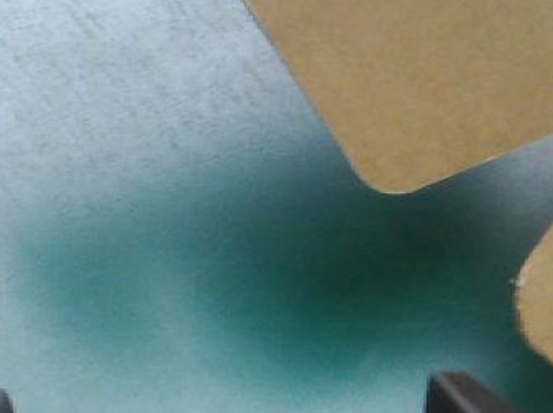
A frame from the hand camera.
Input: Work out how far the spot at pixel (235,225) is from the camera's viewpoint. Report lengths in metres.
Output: Approx. 0.353 metres.
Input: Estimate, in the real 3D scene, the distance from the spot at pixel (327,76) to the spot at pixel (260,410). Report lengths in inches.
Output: Approx. 4.9 inches.
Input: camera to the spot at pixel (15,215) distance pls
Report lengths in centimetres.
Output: Approx. 35.4 centimetres.
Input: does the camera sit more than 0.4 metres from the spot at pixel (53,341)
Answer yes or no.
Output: No.
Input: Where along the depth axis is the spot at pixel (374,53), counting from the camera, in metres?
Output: Approx. 0.250 metres.
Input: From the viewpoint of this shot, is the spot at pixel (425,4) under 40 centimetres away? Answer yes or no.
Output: Yes.
